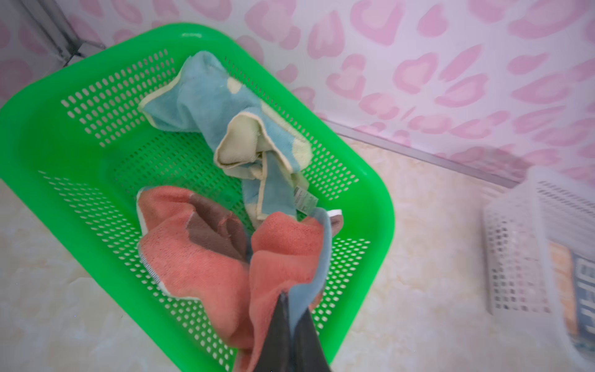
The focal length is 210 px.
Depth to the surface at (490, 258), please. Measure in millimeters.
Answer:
365 mm.
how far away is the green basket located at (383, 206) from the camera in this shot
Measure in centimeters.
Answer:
25.5 cm.
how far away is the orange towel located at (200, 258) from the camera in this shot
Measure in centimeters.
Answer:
19.2 cm.
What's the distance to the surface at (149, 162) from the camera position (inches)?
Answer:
11.5 in.
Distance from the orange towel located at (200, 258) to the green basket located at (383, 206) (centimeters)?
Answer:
21.0 cm.
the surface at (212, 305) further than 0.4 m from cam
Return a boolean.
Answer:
False
